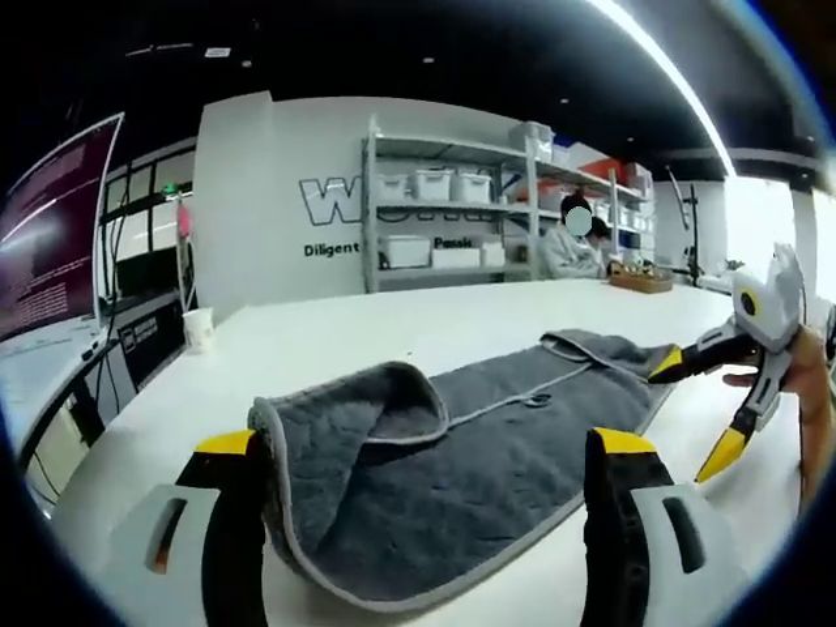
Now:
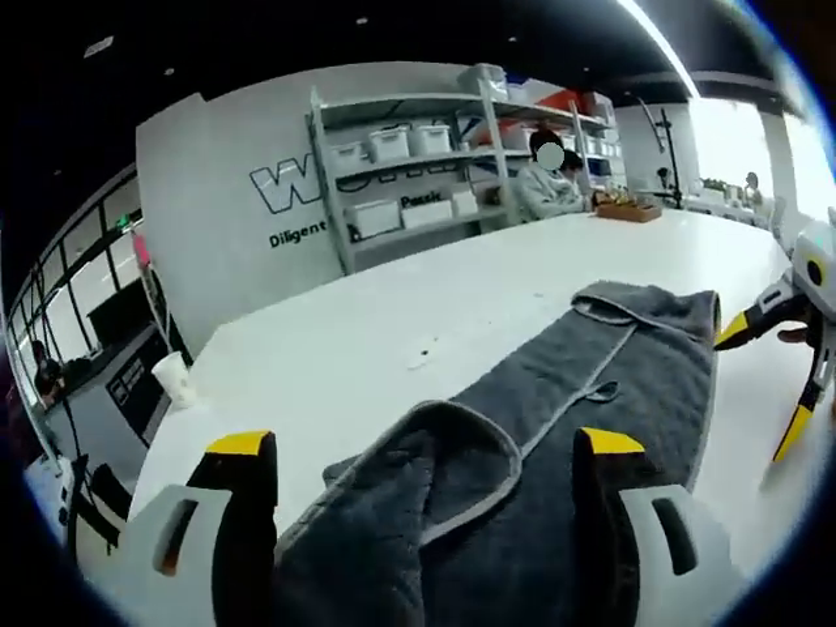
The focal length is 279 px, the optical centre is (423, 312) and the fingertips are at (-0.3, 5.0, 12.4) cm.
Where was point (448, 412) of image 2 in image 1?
[405, 372]
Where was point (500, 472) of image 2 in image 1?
[430, 425]
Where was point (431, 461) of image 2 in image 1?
[383, 403]
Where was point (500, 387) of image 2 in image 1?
[455, 381]
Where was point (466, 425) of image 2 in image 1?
[415, 385]
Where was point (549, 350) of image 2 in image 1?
[506, 367]
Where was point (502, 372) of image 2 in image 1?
[461, 373]
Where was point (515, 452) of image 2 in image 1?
[445, 418]
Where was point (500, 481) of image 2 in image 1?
[428, 430]
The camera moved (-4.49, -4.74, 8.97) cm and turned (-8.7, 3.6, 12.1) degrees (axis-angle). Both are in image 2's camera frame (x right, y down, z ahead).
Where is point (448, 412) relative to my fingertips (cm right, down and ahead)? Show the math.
In image 1: (405, 372)
Lens distortion: small
With the camera's turn undone = (405, 372) rotated by (8.7, -3.6, -12.1) degrees = (396, 333)
Parallax in y = 333 - 412 = -79 px
Pixels from centre = 333 - 312 = 21 px
Depth = (focal length * move down - pixels from centre * move ahead) / parallax = (279 * (-4.74) - 21 * 8.97) / (-79) = (-1322.46 - 188.37) / (-79) = -1510.83 / (-79) = 19.1 cm
Right of the camera ~ 1.8 cm
Down from the camera ~ 7.1 cm
Offset = (right, down, depth) - fingertips = (1.8, 7.1, 19.1) - (-0.3, 5.0, 12.4) = (2.1, 2.1, 6.7) cm
Would the fingertips close on that exact spot? no
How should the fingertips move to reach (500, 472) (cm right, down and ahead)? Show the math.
In image 1: (430, 425)
Lens distortion: too large to triangulate
Depth by eye ~ 16.7 cm
Right of the camera ~ 5.4 cm
Down from the camera ~ 11.2 cm
Offset = (right, down, depth) - fingertips = (5.4, 11.2, 16.7) - (-0.3, 5.0, 12.4) = (5.7, 6.2, 4.3) cm
Would the fingertips close on that exact spot? no
